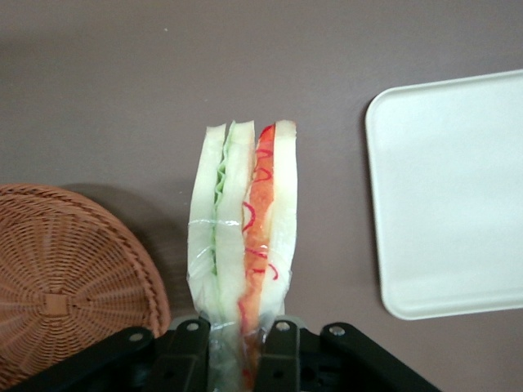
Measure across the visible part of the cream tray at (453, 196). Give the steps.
Physical size ≈ 27.0 cm
Edges: (442, 81), (463, 313)
Size in pixels = √((463 - 442)² + (313 - 81)²) = 233 px
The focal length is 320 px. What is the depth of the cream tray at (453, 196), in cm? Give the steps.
Distance = focal length · physical size / size in pixels = 320 · 27.0 / 233 = 37.1 cm
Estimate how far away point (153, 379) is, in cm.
8.4
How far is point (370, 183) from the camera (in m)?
0.363
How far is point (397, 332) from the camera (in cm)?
38.3
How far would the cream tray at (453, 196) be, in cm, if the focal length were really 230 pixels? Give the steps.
Distance = focal length · physical size / size in pixels = 230 · 27.0 / 233 = 26.7 cm
